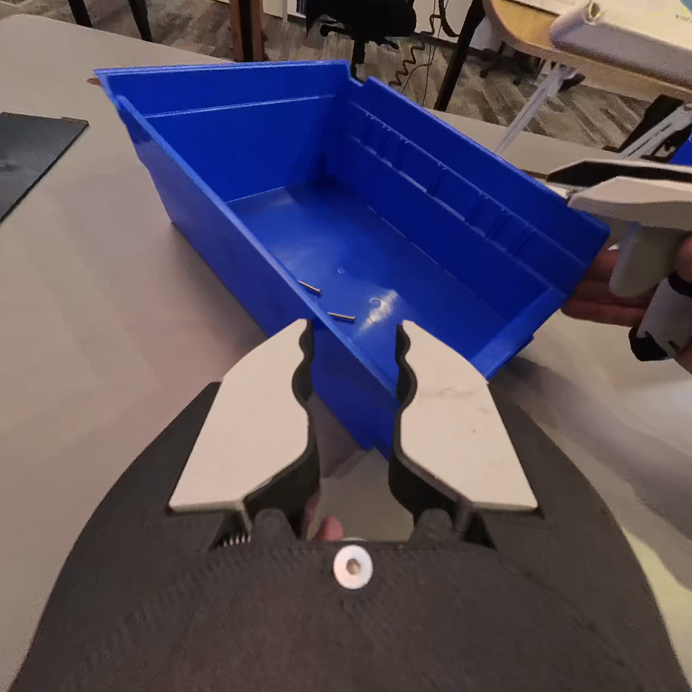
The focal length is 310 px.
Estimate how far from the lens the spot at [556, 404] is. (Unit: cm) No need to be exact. Approx. 25 cm
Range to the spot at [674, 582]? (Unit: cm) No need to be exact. Approx. 19 cm
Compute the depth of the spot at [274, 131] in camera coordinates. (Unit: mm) Approx. 291 mm
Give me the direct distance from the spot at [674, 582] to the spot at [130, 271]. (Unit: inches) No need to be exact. Approx. 17 in
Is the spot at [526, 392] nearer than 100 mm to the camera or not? No
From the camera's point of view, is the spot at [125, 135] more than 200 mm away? Yes
